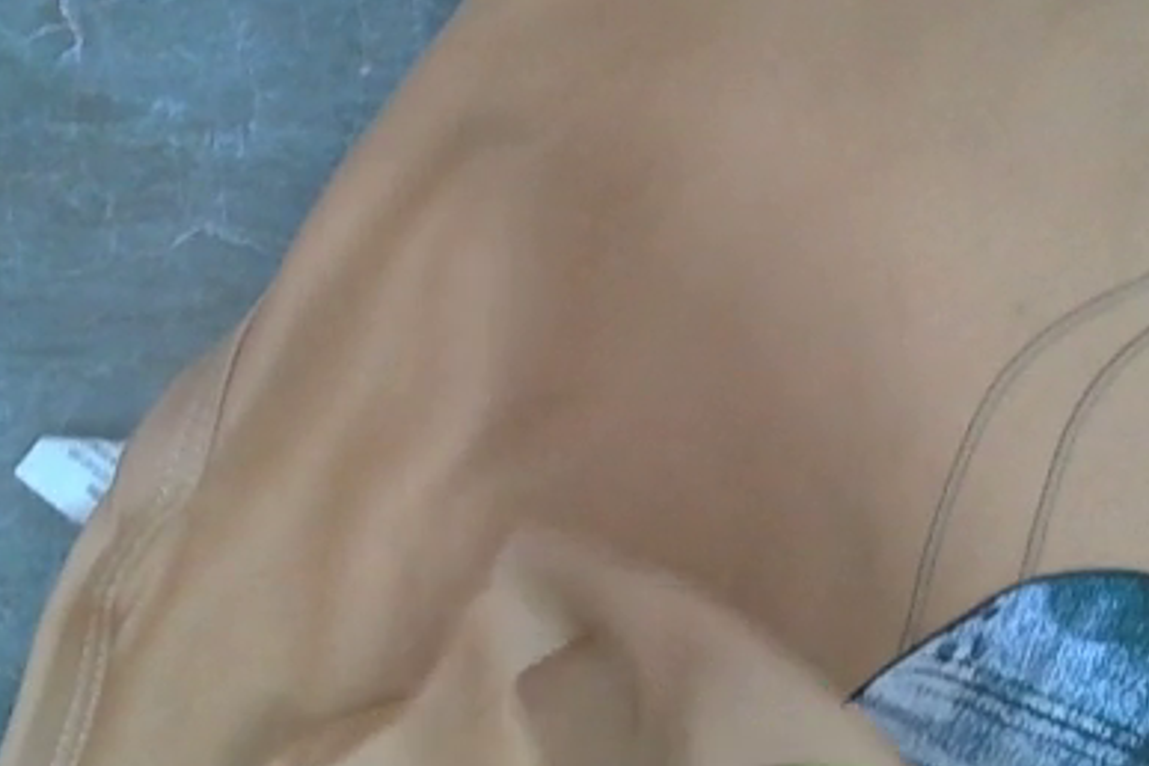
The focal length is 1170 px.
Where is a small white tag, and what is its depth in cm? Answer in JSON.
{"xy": [66, 467], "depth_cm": 20.0}
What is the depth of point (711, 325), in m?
0.196
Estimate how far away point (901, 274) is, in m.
0.194
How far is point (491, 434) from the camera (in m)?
0.198
